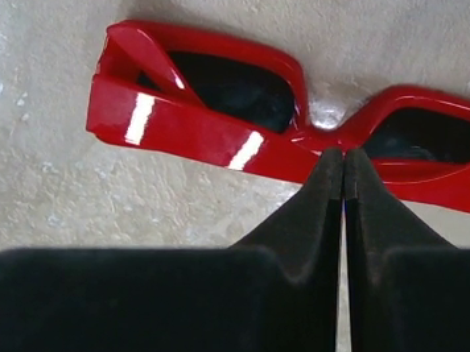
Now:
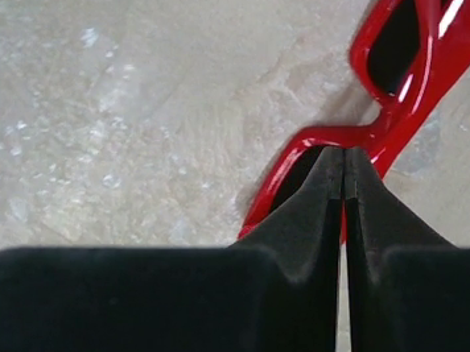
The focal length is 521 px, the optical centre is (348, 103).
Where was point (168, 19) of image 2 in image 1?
[75, 62]
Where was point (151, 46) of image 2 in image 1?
[63, 91]
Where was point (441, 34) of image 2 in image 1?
moved
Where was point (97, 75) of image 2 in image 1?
[13, 124]
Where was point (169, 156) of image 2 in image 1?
[110, 194]
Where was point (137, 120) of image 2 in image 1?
[68, 163]
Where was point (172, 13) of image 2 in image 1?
[78, 56]
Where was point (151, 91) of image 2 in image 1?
[75, 135]
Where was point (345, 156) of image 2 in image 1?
on the gripper
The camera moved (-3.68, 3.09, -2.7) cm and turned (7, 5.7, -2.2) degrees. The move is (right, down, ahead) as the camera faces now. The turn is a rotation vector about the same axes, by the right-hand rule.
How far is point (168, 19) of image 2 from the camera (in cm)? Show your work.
Match in image 1: (75, 62)
Lens distortion: small
Without the rotation = (75, 62) rotated by (-7, -5.7, 2.2) degrees = (7, 113)
Shift in x = 7 - 168 = -161 px
Pixels from centre = 7 - 348 = -341 px
Depth = (focal length · move right - pixels from centre · move ahead) / shift = (521 · (-3.68) - (-341) · (-2.7)) / (-161) = (-1917.28 - 920.7) / (-161) = -2837.98 / (-161) = 17.6 cm
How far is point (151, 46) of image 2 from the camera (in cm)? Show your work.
Match in image 1: (63, 91)
Lens distortion: small
Without the rotation = (63, 91) rotated by (-7, -5.7, 2.2) degrees = (-10, 143)
Shift in x = -10 - 151 = -161 px
Pixels from centre = -10 - 348 = -358 px
Depth = (focal length · move right - pixels from centre · move ahead) / shift = (521 · (-3.68) - (-358) · (-2.7)) / (-161) = (-1917.28 - 966.6) / (-161) = -2883.88 / (-161) = 17.9 cm
